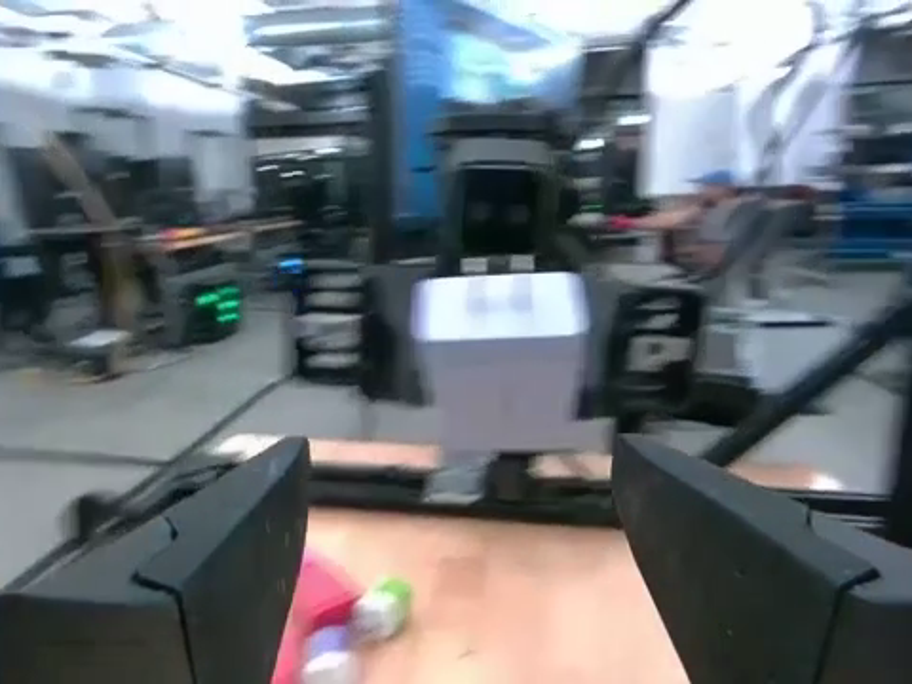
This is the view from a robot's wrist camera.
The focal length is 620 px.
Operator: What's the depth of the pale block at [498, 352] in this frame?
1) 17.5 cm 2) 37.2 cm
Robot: 1
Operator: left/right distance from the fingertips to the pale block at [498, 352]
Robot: right by 1.7 cm
